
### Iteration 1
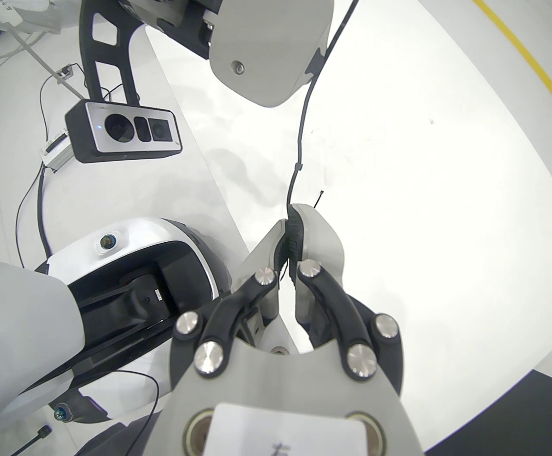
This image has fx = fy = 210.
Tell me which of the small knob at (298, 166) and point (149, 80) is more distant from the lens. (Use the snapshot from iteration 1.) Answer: point (149, 80)

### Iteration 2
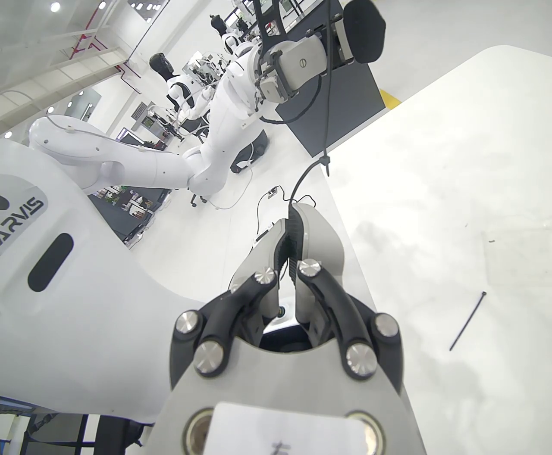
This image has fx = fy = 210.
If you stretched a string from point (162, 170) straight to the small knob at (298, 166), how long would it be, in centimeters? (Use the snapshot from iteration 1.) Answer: 98.5 cm
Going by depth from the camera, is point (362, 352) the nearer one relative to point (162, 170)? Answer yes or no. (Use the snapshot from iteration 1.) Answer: yes

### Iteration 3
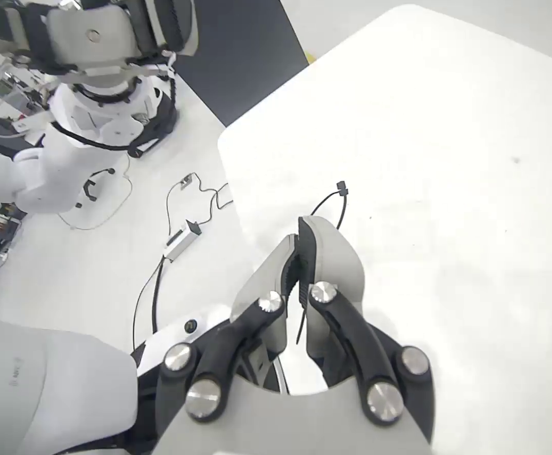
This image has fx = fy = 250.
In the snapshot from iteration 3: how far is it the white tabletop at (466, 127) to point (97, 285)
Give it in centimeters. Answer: 232.6 cm
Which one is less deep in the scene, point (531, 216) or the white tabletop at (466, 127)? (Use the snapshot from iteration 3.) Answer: point (531, 216)
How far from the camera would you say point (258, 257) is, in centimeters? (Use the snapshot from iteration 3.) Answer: 42.8 cm
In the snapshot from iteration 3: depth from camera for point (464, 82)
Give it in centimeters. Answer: 38.3 cm
